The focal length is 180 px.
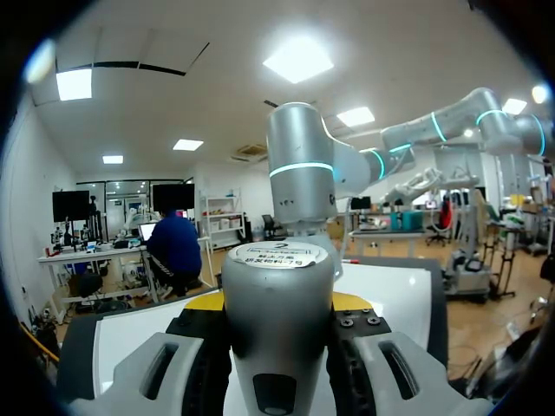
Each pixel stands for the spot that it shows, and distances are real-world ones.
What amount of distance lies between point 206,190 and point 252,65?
394.8 centimetres

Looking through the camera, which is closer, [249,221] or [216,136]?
[216,136]

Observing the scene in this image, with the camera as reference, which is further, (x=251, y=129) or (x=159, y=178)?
(x=159, y=178)

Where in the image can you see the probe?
(277,260)

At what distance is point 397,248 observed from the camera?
317.4 cm

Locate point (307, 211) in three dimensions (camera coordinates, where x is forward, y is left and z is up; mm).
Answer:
(244, -34, 4)

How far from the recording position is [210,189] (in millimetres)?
4978

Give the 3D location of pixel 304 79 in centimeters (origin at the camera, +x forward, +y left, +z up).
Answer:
(189.2, -29.3, 175.2)

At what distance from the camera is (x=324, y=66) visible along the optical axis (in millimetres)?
1524

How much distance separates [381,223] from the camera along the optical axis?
1630 millimetres

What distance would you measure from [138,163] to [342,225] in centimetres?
545.4

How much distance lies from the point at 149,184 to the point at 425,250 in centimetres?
749.7

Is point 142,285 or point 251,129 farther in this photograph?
point 251,129

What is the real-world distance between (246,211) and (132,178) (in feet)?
13.194

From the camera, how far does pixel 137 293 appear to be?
5.186ft

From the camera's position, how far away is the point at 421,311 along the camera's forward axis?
28.7cm

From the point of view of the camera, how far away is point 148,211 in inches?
96.00

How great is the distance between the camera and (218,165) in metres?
5.156
